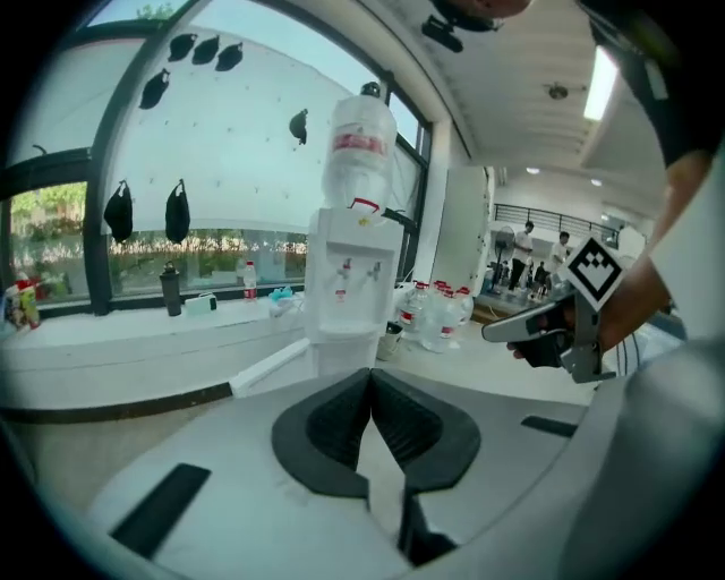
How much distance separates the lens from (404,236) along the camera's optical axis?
6.805ft

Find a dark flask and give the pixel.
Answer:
(171,289)

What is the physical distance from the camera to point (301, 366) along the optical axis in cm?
55.8

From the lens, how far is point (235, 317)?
0.635m

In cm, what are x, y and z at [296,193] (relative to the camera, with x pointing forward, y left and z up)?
(94.9, 44.0, 60.0)

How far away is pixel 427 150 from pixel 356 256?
2206mm

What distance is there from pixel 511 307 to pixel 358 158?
2.924 m

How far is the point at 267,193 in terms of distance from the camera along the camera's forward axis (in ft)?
2.723

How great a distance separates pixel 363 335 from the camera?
2.032 ft

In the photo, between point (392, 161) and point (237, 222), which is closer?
point (392, 161)

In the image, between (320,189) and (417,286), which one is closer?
(320,189)

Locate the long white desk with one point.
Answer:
(114, 341)

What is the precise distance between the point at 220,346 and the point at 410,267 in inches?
79.61

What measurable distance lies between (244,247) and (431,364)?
143.9 cm

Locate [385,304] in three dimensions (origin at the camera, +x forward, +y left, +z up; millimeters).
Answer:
(642, -73, -59)

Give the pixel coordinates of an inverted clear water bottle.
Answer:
(360, 148)

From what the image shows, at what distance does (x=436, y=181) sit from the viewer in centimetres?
178.7

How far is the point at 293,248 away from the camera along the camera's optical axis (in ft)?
3.488

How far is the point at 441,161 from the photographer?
1.709m

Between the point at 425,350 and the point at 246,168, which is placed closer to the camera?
the point at 246,168
